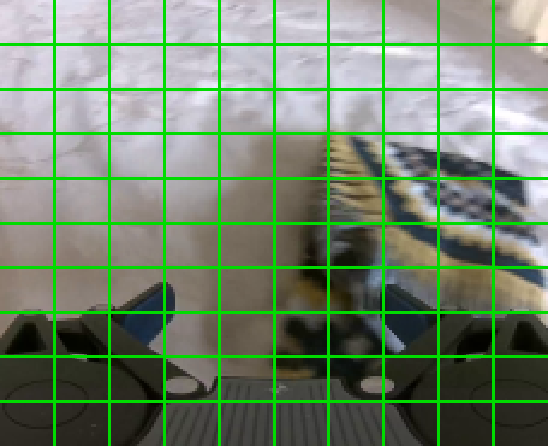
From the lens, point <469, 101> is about 456 millimeters away.
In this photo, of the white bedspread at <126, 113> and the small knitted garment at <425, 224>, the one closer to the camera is the small knitted garment.
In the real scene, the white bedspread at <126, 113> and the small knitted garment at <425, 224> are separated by 277 millimeters, point to point.
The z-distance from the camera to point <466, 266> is 203 millimeters.
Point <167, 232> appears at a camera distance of 217 millimeters.
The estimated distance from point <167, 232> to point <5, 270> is 122 millimeters.
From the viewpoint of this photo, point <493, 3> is 1123 millimeters away.
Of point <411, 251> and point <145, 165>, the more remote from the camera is point <145, 165>.
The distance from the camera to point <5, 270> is 166 millimeters.
